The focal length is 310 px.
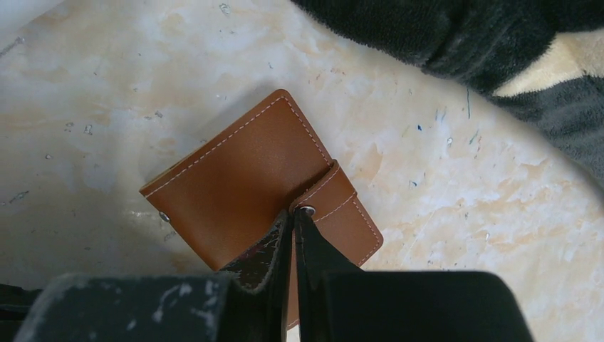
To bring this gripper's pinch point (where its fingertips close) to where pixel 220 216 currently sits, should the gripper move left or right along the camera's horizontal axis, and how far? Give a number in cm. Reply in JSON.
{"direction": "left", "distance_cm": 3.5}

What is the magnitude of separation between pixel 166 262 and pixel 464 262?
200mm

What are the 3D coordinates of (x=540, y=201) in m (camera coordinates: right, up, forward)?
(0.183, -0.022, 0.234)

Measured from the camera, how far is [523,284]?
0.826 ft

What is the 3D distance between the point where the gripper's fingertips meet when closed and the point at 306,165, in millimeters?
25

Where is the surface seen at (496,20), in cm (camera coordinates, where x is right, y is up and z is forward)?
(6.7, 5.3, 10.5)

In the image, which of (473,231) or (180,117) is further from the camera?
(473,231)

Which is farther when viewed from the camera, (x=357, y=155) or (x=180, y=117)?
(x=357, y=155)

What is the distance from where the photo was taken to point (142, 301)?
0.031m

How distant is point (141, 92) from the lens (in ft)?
0.433

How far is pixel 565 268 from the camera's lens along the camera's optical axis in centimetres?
26.6

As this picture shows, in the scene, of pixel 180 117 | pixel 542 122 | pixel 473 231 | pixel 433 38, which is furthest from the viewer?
pixel 473 231

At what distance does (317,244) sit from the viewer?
0.327 feet

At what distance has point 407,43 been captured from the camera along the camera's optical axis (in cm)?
11.3

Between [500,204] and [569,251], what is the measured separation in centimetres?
10.7

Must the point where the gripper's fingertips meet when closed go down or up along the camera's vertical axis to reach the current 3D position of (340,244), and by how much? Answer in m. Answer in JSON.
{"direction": "down", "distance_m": 0.019}

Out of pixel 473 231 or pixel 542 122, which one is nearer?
pixel 542 122

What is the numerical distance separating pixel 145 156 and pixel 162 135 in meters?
0.012

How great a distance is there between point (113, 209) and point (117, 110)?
45 millimetres

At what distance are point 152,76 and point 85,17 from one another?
31mm

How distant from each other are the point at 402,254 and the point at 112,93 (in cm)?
18.5

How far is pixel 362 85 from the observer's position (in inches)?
6.49

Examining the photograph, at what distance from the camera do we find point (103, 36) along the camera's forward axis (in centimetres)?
12.3

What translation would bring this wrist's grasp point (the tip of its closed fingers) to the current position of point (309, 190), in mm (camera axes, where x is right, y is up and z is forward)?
(7, 12, 3)

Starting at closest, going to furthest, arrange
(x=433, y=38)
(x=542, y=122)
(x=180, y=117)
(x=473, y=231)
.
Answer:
(x=433, y=38) → (x=180, y=117) → (x=542, y=122) → (x=473, y=231)

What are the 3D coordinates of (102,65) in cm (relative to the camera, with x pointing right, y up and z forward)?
(-8.2, 4.4, 12.5)

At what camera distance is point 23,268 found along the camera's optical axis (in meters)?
0.132
